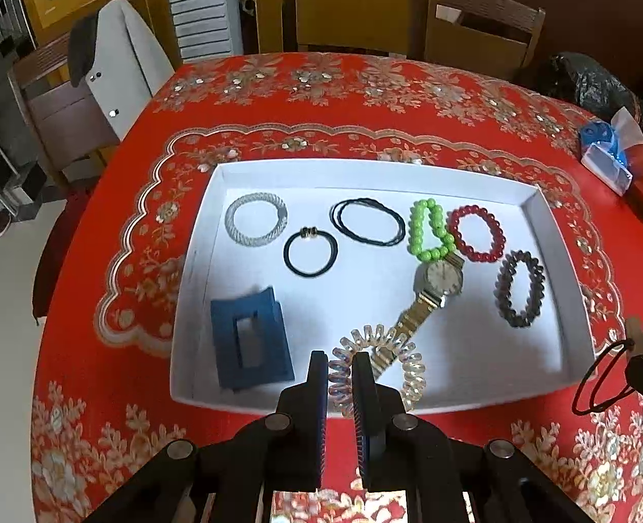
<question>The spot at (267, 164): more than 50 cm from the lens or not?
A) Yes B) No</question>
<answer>B</answer>
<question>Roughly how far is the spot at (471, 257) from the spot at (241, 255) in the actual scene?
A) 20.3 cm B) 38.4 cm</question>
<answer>A</answer>
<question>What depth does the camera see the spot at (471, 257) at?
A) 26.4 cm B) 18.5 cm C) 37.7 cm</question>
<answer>A</answer>
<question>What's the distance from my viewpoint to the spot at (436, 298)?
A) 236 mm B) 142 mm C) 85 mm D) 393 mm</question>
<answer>A</answer>
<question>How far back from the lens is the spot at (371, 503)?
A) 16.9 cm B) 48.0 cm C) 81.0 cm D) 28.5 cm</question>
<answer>A</answer>
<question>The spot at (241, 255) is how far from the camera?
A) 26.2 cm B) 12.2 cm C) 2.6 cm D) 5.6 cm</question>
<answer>A</answer>
